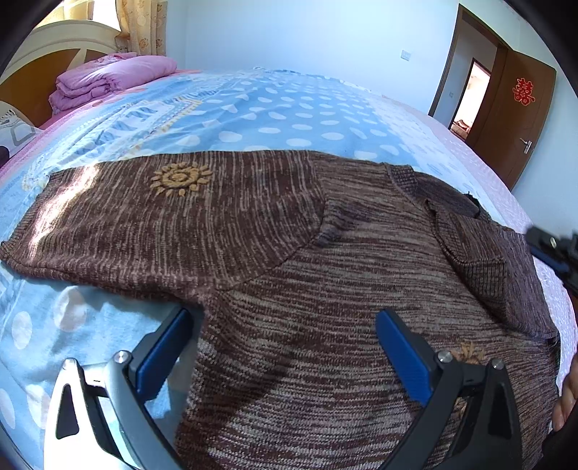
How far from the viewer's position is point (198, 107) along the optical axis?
1.002 ft

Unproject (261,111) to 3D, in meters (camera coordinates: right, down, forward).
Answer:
(-0.034, -0.222, 0.316)

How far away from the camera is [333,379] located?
87 mm

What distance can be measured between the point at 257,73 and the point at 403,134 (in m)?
0.677

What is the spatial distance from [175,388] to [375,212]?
0.567ft

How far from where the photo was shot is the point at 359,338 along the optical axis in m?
0.100

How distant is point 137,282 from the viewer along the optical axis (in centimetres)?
9.6

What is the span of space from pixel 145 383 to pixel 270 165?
179 mm

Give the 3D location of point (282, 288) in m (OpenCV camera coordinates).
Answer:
(0.000, 0.022, 0.114)

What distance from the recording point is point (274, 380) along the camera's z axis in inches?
3.30

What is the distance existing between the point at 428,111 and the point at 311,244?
2.376 m

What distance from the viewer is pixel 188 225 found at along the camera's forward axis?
13.3cm

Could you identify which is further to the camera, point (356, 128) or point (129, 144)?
point (356, 128)

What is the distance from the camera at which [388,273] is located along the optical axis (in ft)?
0.411

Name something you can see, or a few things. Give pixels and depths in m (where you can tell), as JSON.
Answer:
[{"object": "brown knitted sweater", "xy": [325, 296], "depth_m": 0.115}, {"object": "headboard", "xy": [47, 47]}, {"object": "brown door", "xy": [513, 115]}, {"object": "folded pink quilt", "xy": [108, 81]}, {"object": "blue dotted blanket", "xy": [274, 115], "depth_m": 0.309}, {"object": "yellow sun motif", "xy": [180, 179], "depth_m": 0.162}]

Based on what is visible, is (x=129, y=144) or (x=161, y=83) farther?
(x=161, y=83)

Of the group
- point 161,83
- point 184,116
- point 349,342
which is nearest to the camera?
point 349,342

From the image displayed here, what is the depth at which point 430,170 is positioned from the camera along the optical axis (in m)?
0.266
